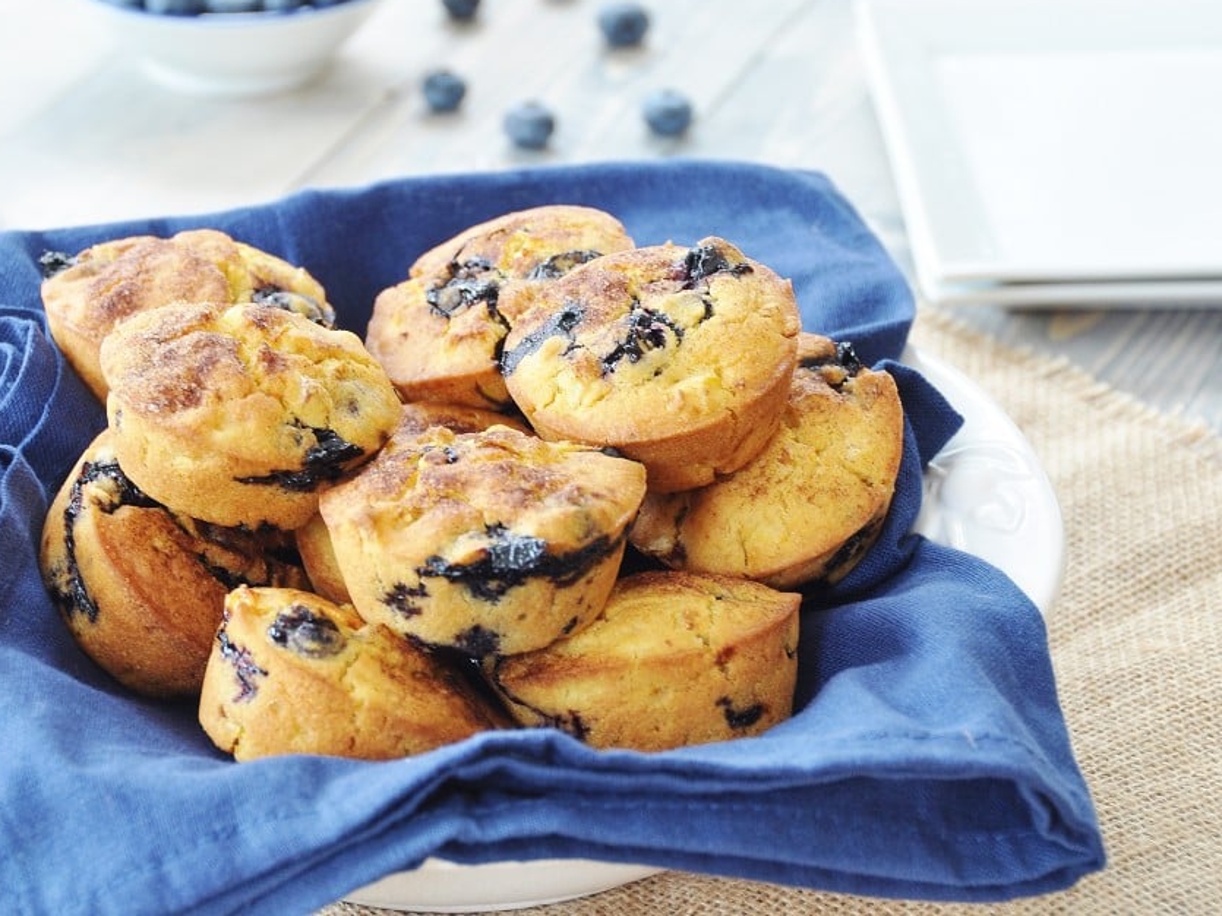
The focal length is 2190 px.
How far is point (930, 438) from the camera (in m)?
0.555
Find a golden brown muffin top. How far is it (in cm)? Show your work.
Pixel: (489, 498)
Opposite edges: (322, 501), (643, 495)
Span in the image = sqrt((643 - 322)^2 + (501 - 495)^2) = 321 px
True span: about 6.9 cm
Distance = focal length * true span / span in the image = 2190 * 6.9 / 321 = 47.1 cm
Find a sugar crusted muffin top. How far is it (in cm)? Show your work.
Pixel: (240, 408)
Opposite edges: (109, 394), (394, 423)
Span in the image = sqrt((394 - 109)^2 + (423 - 394)^2) = 286 px
True span: about 6.4 cm
Distance = focal length * true span / span in the image = 2190 * 6.4 / 286 = 49.0 cm
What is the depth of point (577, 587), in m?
0.472
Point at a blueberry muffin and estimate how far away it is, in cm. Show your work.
Pixel: (483, 537)
Opposite edges: (334, 546), (628, 528)
Span in the image = sqrt((628 - 334)^2 + (546 - 528)^2) = 295 px
True span: about 6.3 cm
Distance = focal length * true span / span in the image = 2190 * 6.3 / 295 = 46.8 cm
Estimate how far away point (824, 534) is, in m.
0.512
